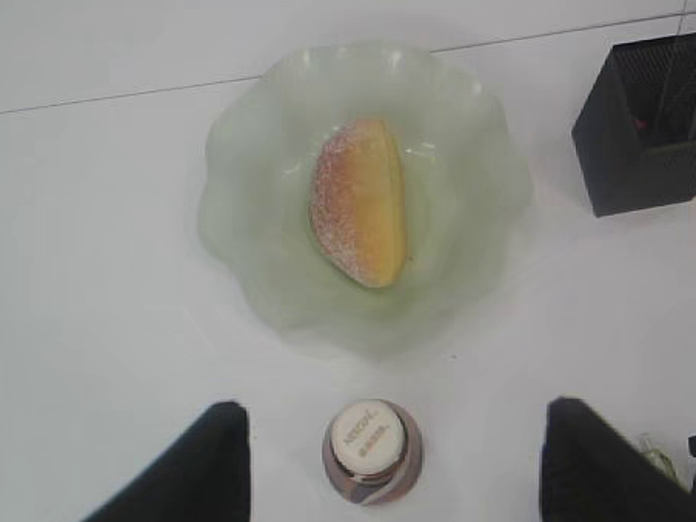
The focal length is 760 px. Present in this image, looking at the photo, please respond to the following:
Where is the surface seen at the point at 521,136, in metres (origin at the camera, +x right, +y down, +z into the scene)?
(0.130, -0.094, 0.564)

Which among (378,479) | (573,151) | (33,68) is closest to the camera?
(378,479)

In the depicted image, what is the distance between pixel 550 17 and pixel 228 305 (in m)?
0.34

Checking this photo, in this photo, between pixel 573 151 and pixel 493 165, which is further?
pixel 573 151

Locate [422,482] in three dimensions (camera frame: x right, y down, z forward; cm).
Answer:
(4.8, 14.3, 48.7)

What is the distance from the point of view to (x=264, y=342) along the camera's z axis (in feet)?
1.72

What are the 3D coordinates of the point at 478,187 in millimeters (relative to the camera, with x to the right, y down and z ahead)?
(91, -52, 524)

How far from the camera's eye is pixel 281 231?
53.8cm

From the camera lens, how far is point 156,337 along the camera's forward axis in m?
0.53

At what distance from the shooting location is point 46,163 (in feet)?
1.91

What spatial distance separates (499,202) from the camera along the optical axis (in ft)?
1.65

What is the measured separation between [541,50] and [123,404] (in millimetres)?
404

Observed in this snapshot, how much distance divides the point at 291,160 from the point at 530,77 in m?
0.20

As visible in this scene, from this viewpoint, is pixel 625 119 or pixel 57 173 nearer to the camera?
pixel 625 119

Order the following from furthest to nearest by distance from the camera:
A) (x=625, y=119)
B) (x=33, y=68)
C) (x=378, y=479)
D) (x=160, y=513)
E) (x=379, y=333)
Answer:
(x=33, y=68) → (x=379, y=333) → (x=625, y=119) → (x=378, y=479) → (x=160, y=513)

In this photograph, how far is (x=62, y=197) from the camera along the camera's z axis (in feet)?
1.88

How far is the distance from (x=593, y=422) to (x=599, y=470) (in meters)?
0.02

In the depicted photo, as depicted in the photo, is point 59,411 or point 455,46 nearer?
point 59,411

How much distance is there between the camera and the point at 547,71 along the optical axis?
581 mm

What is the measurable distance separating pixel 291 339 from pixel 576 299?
19.9 cm

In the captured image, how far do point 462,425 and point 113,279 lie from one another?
0.870 ft

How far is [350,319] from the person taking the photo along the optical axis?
49.8cm

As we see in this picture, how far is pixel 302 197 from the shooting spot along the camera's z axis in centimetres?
54.9
